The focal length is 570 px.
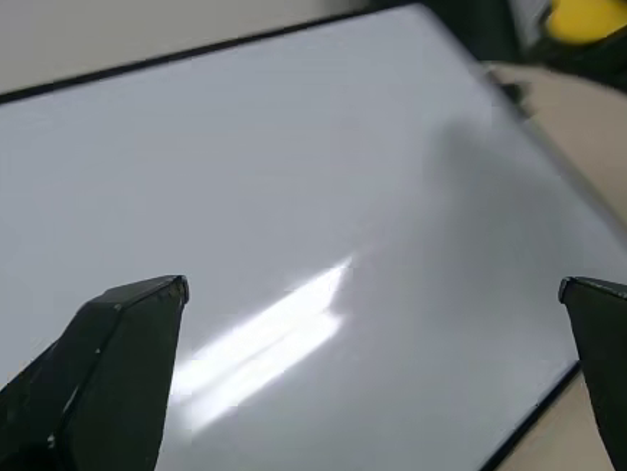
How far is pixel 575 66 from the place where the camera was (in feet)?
0.742

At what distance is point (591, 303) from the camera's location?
0.309 ft

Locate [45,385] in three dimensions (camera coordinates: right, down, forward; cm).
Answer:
(-3.0, 1.7, 6.4)

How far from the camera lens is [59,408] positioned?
6.1 cm

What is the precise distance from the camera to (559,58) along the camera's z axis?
0.745 feet

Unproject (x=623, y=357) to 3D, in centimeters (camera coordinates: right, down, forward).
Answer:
(4.7, 1.8, 8.3)

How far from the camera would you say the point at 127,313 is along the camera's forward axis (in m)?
0.076

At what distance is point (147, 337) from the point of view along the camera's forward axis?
83mm

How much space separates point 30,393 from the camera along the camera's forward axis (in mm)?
63

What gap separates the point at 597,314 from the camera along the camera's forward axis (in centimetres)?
9.2

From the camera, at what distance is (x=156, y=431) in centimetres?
8.6

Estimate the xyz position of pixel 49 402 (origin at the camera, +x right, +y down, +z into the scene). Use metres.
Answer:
(-0.029, 0.018, 0.062)
